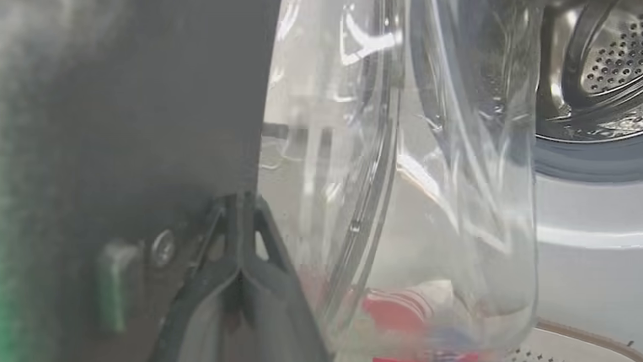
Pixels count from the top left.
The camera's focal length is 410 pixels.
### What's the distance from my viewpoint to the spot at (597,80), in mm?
496 mm, roughly.

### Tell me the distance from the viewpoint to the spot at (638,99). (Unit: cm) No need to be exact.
It's 49 cm away.

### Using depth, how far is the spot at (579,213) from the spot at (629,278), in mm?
Roughly 105 mm in a straight line.

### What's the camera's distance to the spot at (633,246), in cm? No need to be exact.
Somewhere near 53 cm.

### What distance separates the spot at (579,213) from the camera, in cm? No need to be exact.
Around 54 cm.

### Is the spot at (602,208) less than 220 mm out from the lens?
No.

